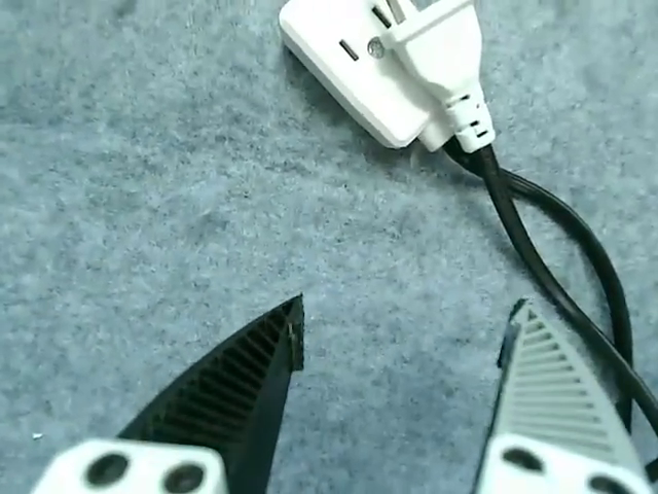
(1) Camera distance of the spot at [598, 377]? I need it in inches. Just the number.
Solution: 6.4
(2) How far back from the lens is the white outlet socket at pixel [345, 71]? I need it in inches. Just the number.
Solution: 5.5
(3) I'm checking: the spot at [254, 201] further than 4 in from the camera?
Solution: yep
(4) the depth at the spot at [247, 389]? I need it in inches. Just the number.
Solution: 3.8
(5) how far between the spot at [44, 333] and the spot at [86, 178]
I need it in inches. Just the number.
Solution: 2.3
(6) Estimate the camera's range to the spot at [86, 178]. I need it in inches. Just the number.
Solution: 6.4
